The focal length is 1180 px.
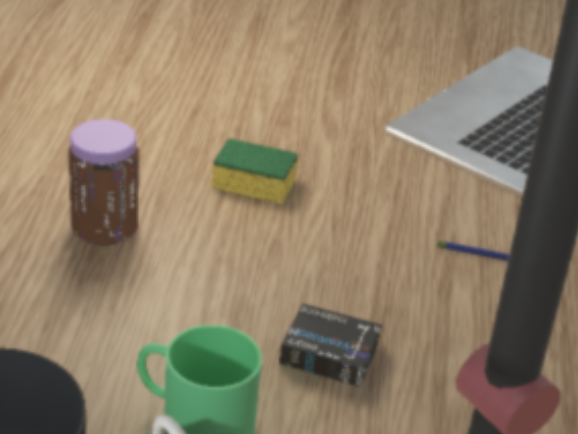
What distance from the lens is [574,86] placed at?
804 millimetres

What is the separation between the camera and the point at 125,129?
4.427 feet

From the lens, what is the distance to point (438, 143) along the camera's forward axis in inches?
63.04

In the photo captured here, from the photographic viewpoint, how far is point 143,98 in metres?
1.66

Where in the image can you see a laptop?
[509, 100]

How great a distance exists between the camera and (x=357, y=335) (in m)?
1.25

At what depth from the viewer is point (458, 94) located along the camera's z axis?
171.2cm

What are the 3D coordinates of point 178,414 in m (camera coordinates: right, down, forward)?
(-0.104, 0.185, 1.097)

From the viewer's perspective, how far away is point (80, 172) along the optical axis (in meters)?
1.32

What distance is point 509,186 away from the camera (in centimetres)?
153.3
